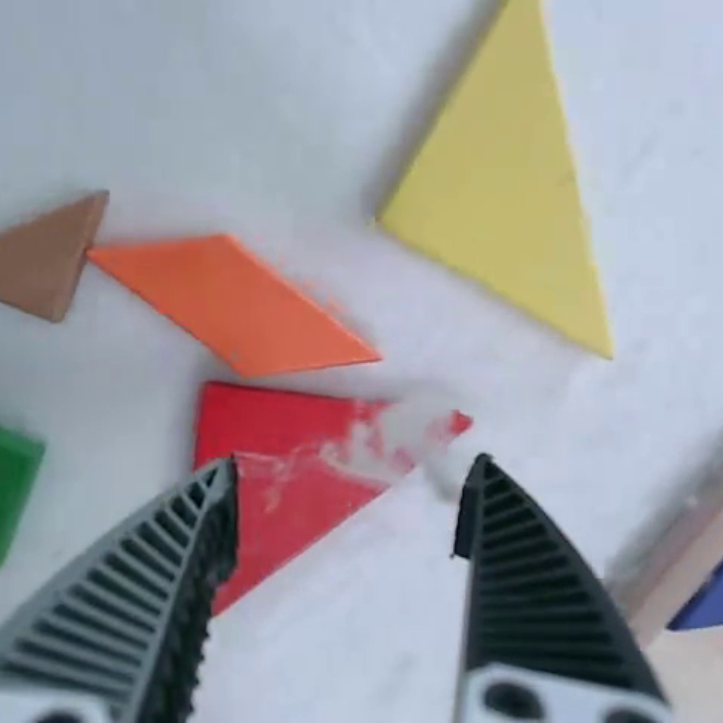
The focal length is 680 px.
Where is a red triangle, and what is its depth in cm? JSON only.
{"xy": [273, 451], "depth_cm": 17.2}
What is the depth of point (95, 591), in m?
0.091
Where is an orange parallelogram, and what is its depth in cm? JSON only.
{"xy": [234, 308], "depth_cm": 16.6}
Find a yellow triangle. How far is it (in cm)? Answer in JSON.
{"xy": [503, 196], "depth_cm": 16.6}
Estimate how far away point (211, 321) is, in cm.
16.7
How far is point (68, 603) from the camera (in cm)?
8.8
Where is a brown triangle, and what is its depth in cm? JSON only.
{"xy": [23, 259], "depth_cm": 16.6}
